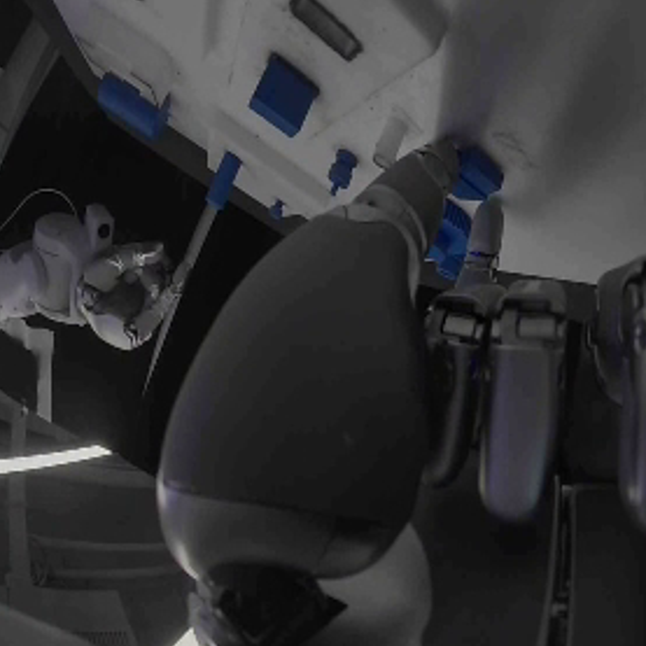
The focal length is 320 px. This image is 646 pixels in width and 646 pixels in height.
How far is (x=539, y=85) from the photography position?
64mm

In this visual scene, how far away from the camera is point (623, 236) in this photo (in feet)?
0.302

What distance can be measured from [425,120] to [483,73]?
0.037m

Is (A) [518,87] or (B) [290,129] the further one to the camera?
(B) [290,129]

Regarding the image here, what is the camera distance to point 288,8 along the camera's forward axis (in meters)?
0.078

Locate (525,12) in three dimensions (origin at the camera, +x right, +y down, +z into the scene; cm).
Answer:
(4.6, -5.8, 4.9)

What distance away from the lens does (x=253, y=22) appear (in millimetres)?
92

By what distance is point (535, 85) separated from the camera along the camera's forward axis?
2.55 inches

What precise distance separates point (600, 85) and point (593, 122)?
0.52 inches

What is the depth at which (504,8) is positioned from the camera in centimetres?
5.1

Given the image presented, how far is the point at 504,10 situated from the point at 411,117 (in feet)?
0.202

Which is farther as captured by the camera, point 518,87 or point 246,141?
point 246,141

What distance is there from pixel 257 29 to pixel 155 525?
3.040m

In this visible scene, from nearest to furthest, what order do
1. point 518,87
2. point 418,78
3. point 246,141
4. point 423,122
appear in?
point 518,87 < point 418,78 < point 423,122 < point 246,141

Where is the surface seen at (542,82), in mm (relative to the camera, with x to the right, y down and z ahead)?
(60, -53, 63)

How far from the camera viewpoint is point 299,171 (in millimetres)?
237

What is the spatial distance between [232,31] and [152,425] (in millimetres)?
1493

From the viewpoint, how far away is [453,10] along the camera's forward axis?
0.198 ft

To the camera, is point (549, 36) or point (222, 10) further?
point (222, 10)

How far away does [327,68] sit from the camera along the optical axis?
9.8cm

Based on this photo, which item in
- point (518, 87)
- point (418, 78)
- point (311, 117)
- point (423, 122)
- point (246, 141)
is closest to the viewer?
point (518, 87)

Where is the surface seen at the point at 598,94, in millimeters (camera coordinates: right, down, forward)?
(72, -47, 53)
